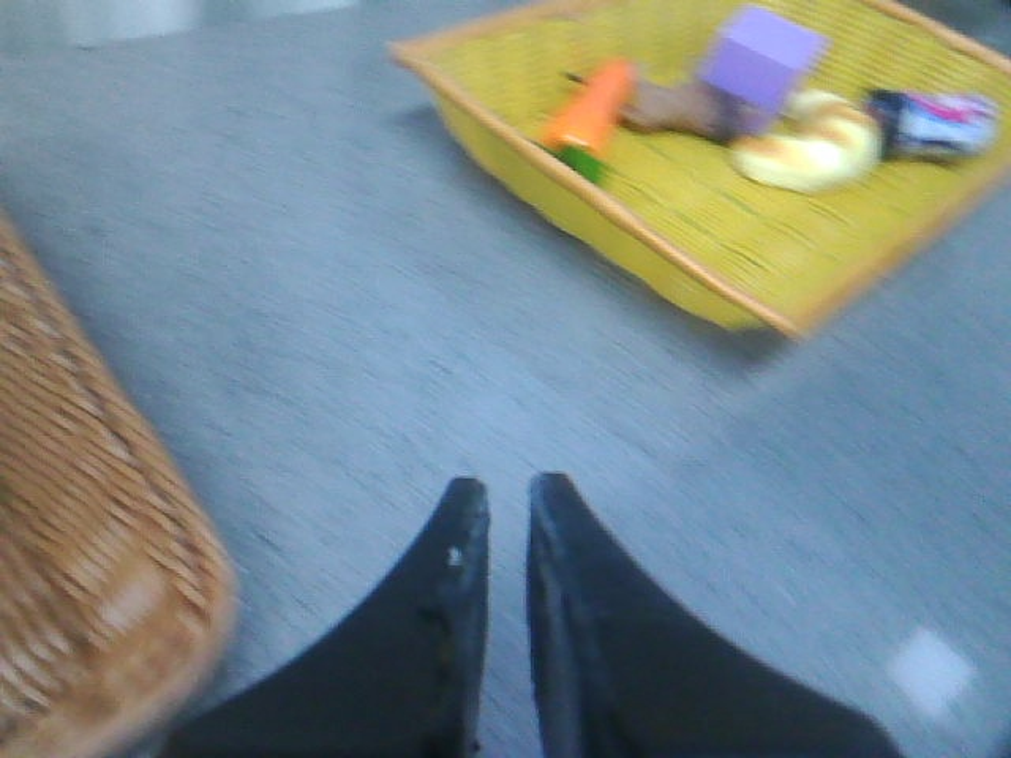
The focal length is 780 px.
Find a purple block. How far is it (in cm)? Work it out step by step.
Location: (760, 56)
Endpoints: (719, 35), (792, 87)
Size in the image = √((792 - 719)² + (87 - 35)²) = 90 px
Actual size ≈ 6.5 cm
Distance = focal length × actual size / size in the image = 780 × 6.5 / 90 = 56.3 cm
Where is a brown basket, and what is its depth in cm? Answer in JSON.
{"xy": [117, 604], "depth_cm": 24.1}
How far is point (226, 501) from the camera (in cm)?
30.5
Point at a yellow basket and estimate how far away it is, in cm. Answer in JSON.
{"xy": [746, 253], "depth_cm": 47.1}
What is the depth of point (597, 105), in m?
0.496
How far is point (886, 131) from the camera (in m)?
0.544
